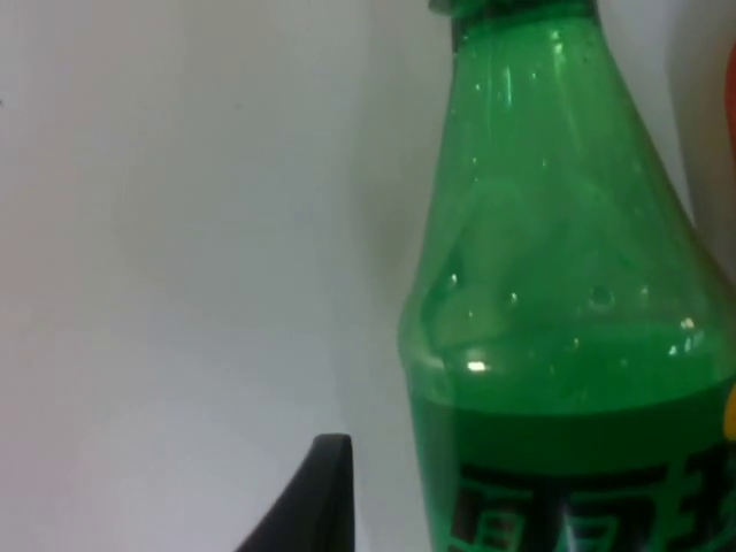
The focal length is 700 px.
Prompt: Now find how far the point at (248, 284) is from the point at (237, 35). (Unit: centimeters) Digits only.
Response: 5.7

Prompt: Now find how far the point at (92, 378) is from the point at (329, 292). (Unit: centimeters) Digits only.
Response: 6.0

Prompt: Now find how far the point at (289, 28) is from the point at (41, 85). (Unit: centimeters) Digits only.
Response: 5.8

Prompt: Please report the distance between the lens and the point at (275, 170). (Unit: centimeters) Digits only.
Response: 16.6

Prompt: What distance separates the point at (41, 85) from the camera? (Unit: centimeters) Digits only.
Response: 16.2

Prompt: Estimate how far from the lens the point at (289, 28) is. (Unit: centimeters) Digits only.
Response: 16.3

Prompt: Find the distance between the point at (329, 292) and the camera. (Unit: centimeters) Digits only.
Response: 16.9

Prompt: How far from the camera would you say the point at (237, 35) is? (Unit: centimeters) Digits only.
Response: 16.2

